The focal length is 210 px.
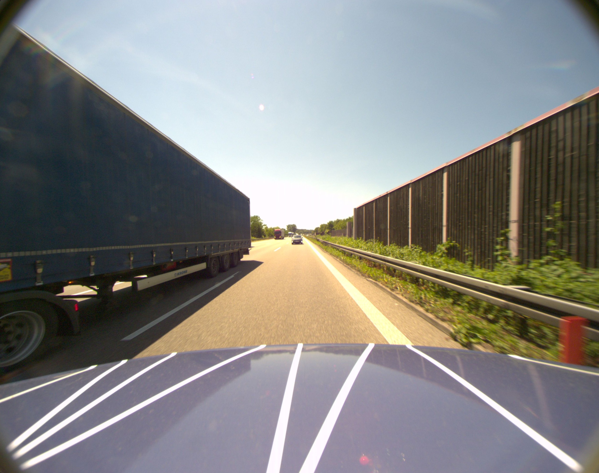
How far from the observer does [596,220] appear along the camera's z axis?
296 centimetres

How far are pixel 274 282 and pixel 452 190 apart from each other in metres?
6.12

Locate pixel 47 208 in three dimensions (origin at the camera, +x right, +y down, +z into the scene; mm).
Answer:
(-3307, -398, 2748)

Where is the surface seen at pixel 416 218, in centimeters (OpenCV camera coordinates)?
(419, -74, 765)

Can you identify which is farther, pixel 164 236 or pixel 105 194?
pixel 164 236

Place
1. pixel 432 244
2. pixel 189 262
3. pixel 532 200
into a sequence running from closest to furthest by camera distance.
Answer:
pixel 532 200 < pixel 189 262 < pixel 432 244

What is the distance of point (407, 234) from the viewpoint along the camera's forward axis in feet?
27.3

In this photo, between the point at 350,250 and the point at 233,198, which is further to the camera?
the point at 350,250

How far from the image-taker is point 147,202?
4.57 metres

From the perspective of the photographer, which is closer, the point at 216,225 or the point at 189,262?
the point at 189,262

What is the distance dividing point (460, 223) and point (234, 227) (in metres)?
8.91

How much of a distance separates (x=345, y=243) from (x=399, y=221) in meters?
6.20

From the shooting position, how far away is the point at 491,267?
4.65m

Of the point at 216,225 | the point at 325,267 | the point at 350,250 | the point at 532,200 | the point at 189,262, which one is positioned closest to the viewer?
the point at 532,200

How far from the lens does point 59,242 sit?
2.86 m

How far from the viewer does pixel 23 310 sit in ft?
8.13

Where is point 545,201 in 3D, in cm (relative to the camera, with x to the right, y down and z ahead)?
(421, -64, 361)

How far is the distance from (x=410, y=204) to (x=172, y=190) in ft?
26.2

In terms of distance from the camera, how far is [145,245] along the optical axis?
4.47 meters

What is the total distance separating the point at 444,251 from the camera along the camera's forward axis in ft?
20.0

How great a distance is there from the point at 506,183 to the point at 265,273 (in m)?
8.07

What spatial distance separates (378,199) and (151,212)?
10105 millimetres

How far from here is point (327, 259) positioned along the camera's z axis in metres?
13.8
